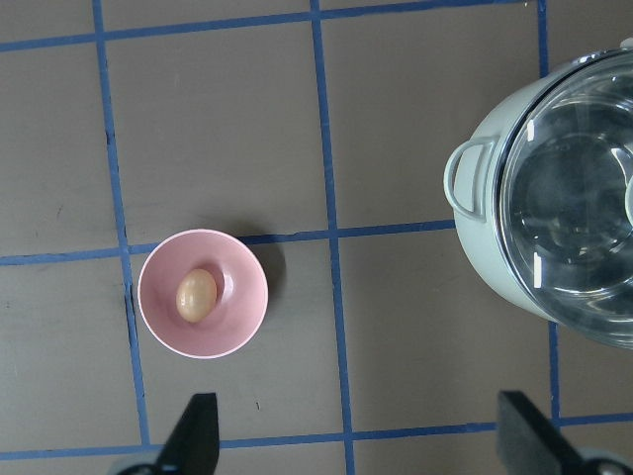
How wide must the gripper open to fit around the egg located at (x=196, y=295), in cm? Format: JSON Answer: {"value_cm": 5.4}
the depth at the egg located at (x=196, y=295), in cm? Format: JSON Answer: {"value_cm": 49.0}
